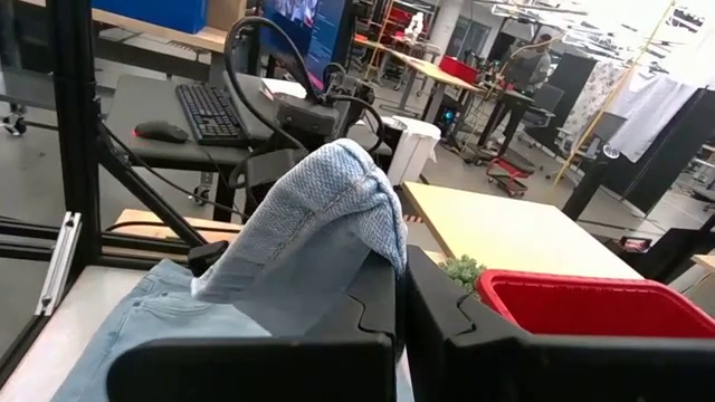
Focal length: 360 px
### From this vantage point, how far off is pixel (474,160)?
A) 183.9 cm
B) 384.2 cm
B

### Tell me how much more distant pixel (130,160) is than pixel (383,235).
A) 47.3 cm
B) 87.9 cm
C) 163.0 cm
A

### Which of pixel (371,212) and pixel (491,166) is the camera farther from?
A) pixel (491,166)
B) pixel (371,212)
A

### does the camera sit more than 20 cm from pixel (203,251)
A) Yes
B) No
A

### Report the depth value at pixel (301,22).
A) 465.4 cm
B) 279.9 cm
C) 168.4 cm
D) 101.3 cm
D

